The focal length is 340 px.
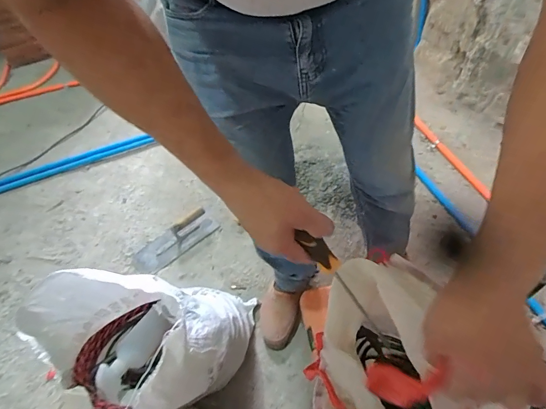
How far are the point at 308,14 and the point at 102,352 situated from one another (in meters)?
0.801

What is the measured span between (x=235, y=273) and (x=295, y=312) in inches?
9.00

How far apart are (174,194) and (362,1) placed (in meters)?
0.940

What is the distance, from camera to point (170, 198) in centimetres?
122.5

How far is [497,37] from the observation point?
3.742 ft

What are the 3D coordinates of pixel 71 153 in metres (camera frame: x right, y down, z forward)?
(-0.794, -0.200, 1.358)

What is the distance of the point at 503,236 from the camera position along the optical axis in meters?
0.278

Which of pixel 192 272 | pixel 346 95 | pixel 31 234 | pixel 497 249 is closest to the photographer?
pixel 497 249

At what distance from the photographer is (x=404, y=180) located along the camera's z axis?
0.620 m

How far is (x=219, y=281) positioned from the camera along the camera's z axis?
39.79 inches

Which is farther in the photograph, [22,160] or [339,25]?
[22,160]

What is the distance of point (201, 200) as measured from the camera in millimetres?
1230

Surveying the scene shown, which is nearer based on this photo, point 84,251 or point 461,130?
point 84,251

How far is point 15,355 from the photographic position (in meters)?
0.927

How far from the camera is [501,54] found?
1153 millimetres

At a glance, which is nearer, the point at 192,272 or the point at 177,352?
the point at 177,352

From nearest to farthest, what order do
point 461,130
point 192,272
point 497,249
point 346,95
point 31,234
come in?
point 497,249, point 346,95, point 192,272, point 31,234, point 461,130

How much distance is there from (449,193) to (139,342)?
1.015 metres

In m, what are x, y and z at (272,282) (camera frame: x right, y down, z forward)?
(-0.002, 0.223, 0.979)

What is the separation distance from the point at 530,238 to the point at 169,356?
0.496 metres

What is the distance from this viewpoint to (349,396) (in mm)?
450

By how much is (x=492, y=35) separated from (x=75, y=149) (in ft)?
5.175

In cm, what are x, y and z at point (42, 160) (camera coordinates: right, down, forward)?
(-90.7, -17.2, 135.2)
